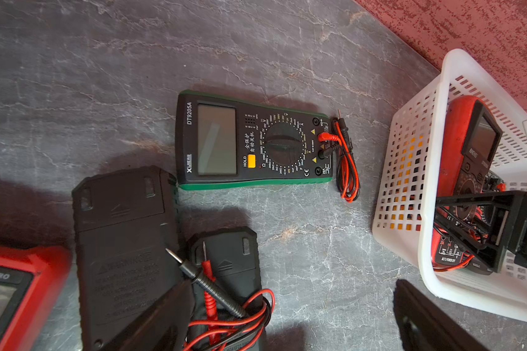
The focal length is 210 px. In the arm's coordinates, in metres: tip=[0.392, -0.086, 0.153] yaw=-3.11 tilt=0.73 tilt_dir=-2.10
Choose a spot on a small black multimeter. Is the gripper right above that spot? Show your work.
Small black multimeter: pixel (228, 265)
Going straight down, the gripper lands at: (240, 246)
Offset right in the image ≈ -0.011 m
Offset up in the image ≈ -0.014 m
Image right, in the arm's axes = (cos(yaw), sin(yaw)) = (cos(-3.11), sin(-3.11)) = (-1.000, -0.032)
Image up, in the arm's axes = (-sin(yaw), cos(yaw)) = (0.032, -1.000)
Move = offset right · image right + offset up · image up = -0.011 · (-1.000, -0.032) + (-0.014) · (0.032, -1.000) = (0.011, 0.014) m
New position = tip + move = (0.392, -0.086) + (0.011, 0.014) = (0.403, -0.072) m
Length of the move = √(0.011² + 0.014²) = 0.018 m
Lined up (within 0.02 m)? 0.018 < 0.02, so yes
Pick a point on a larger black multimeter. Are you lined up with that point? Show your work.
Larger black multimeter: pixel (122, 246)
Going straight down, the gripper lands at: (240, 246)
Offset right in the image ≈ -0.086 m
Offset up in the image ≈ 0.009 m
Image right, in the arm's axes = (cos(yaw), sin(yaw)) = (cos(-3.11), sin(-3.11)) = (-1.000, -0.032)
Image up, in the arm's axes = (-sin(yaw), cos(yaw)) = (0.032, -1.000)
Move = offset right · image right + offset up · image up = -0.086 · (-1.000, -0.032) + 0.009 · (0.032, -1.000) = (0.086, -0.006) m
New position = tip + move = (0.392, -0.086) + (0.086, -0.006) = (0.478, -0.092) m
Length of the move = √(0.086² + (-0.006)²) = 0.086 m
Lined up (within 0.02 m)? 0.086 ≥ 0.02, so no
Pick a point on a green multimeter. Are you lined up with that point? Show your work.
Green multimeter: pixel (253, 140)
Going straight down, the gripper lands at: (240, 246)
Offset right in the image ≈ 0.010 m
Offset up in the image ≈ 0.097 m
Image right, in the arm's axes = (cos(yaw), sin(yaw)) = (cos(-3.11), sin(-3.11)) = (-1.000, -0.032)
Image up, in the arm's axes = (-sin(yaw), cos(yaw)) = (0.032, -1.000)
Move = offset right · image right + offset up · image up = 0.010 · (-1.000, -0.032) + 0.097 · (0.032, -1.000) = (-0.007, -0.097) m
New position = tip + move = (0.392, -0.086) + (-0.007, -0.097) = (0.385, -0.183) m
Length of the move = √((-0.007)² + (-0.097)²) = 0.097 m
Lined up (within 0.02 m)? 0.097 ≥ 0.02, so no
